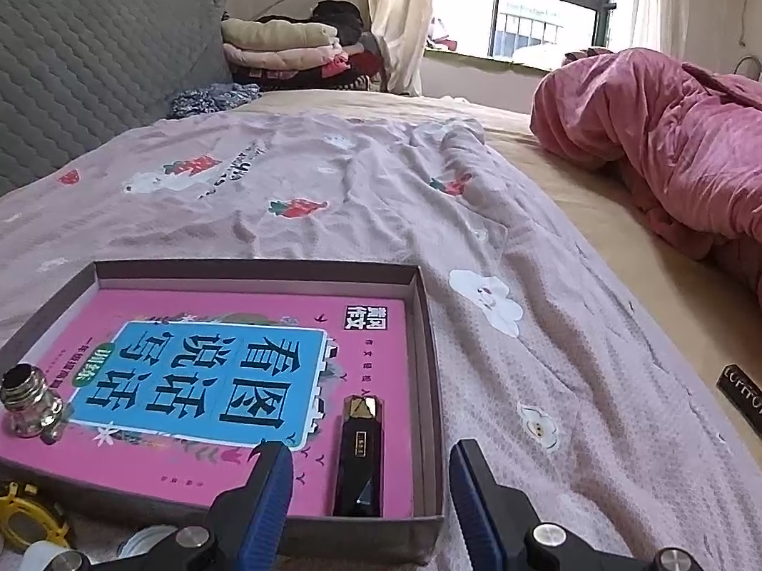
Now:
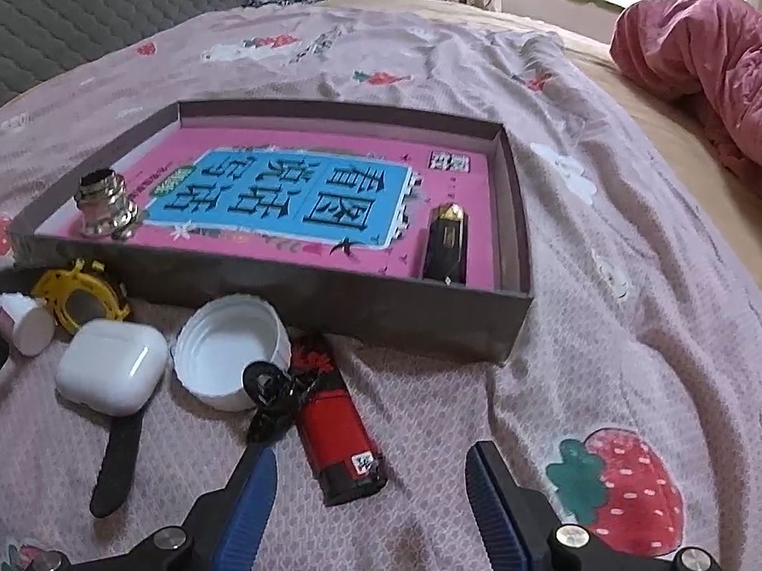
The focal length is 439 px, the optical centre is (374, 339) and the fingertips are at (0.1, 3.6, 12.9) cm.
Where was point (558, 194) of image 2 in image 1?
[480, 342]
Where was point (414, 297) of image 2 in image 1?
[330, 526]
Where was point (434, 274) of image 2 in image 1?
[347, 499]
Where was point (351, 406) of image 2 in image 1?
out of view
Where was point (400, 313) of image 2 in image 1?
[320, 537]
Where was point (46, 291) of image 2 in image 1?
out of view
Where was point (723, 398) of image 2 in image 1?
[664, 532]
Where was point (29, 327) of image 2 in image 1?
out of view
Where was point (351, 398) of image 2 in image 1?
out of view
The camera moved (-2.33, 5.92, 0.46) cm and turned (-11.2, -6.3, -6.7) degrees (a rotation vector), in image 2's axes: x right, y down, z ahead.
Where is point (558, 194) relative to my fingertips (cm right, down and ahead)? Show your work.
In image 1: (480, 342)
Lens distortion: too large to triangulate
Depth by eye ≈ 28.8 cm
Right of the camera ≈ 13.4 cm
Down from the camera ≈ -10.6 cm
Offset = (right, down, depth) - fingertips = (13.4, -10.6, 28.8) - (0.1, 3.6, 12.9) = (13.3, -14.2, 15.9) cm
Between the fingers? no
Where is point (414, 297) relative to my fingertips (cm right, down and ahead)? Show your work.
In image 1: (330, 526)
Lens distortion: too large to triangulate
Depth by eye ≈ 17.5 cm
Right of the camera = (x - centre x) × depth / focal length = (414 - 374) × 17.5 / 439 = 1.6 cm
Down from the camera = (y - centre y) × depth / focal length = (297 - 339) × 17.5 / 439 = -1.7 cm
Offset = (right, down, depth) - fingertips = (1.6, -1.7, 17.5) - (0.1, 3.6, 12.9) = (1.5, -5.3, 4.6) cm
Between the fingers? no
